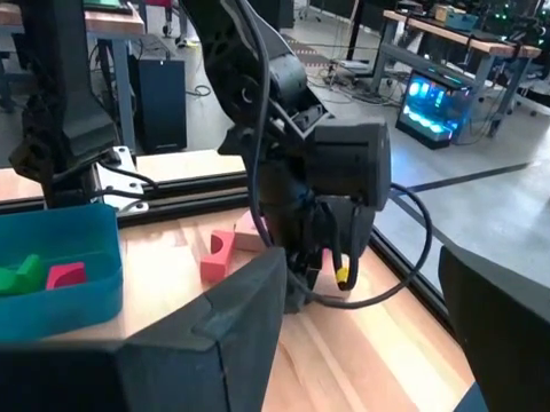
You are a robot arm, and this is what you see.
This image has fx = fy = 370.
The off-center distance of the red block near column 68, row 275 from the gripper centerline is 27.3 cm left.
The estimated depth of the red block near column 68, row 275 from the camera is 37.8 cm.
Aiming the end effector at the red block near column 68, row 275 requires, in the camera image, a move down.
